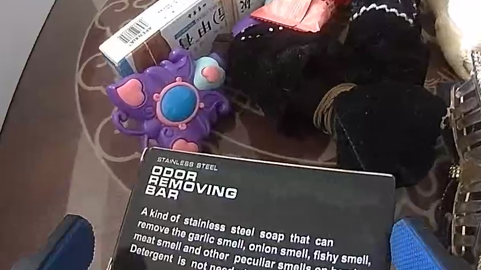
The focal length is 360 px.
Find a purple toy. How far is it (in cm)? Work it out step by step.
Pixel: (169, 103)
Opposite edges: (112, 116), (220, 92)
Apparent span = sqrt((220 - 112)^2 + (116 - 92)^2) = 111 px
True span: about 5.5 cm
Distance from the camera = focal length * true span / apparent span = 360 * 5.5 / 111 = 17.8 cm
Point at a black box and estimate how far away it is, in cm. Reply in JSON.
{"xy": [250, 236], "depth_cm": 11.9}
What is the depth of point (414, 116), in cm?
13.0
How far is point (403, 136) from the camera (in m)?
0.130
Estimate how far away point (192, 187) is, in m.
0.132
